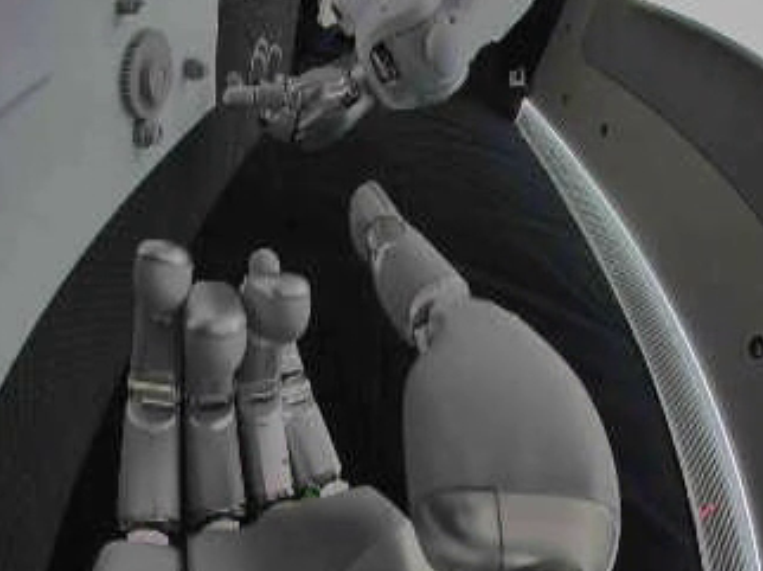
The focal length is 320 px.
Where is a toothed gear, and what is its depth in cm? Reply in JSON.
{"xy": [145, 65], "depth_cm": 18.9}
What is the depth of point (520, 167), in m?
2.12
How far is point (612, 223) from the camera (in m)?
1.55
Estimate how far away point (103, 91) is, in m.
0.17
